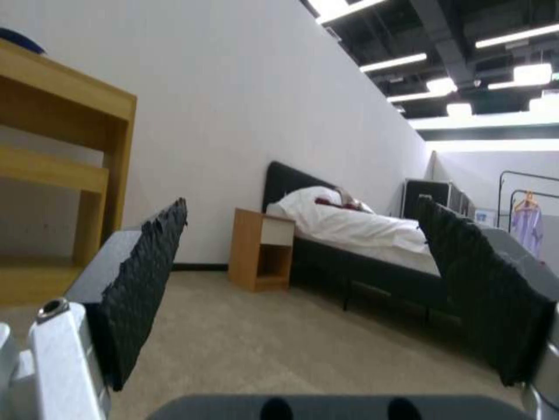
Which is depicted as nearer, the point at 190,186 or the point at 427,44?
the point at 190,186

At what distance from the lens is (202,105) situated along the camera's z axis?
2250mm

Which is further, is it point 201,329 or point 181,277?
point 181,277

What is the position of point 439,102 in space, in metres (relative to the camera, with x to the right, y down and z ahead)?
(4.139, -2.083, 7.317)

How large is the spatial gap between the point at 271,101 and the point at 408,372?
2.08 meters

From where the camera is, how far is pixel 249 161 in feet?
8.62

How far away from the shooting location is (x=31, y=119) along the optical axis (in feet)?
4.71

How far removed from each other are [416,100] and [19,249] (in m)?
8.19

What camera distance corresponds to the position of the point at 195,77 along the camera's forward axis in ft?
7.16

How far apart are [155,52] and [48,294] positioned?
1322mm

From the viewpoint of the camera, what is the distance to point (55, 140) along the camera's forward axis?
1595 millimetres

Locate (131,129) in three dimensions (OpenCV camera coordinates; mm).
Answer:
(-763, -312, 1461)

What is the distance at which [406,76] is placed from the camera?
6.83 meters

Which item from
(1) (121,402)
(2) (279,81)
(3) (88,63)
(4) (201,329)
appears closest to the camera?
(1) (121,402)

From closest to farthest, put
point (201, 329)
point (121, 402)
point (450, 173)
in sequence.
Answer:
point (121, 402)
point (201, 329)
point (450, 173)

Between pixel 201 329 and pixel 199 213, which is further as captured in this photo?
pixel 199 213

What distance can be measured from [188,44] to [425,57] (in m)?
5.62

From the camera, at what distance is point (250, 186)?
2.66m

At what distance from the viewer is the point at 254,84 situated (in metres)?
2.59

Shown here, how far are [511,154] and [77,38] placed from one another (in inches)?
238.99

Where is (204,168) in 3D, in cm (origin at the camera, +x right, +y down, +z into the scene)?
(-60.7, -25.4, 230.8)

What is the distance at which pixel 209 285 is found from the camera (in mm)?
2027

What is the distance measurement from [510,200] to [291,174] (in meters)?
2.93
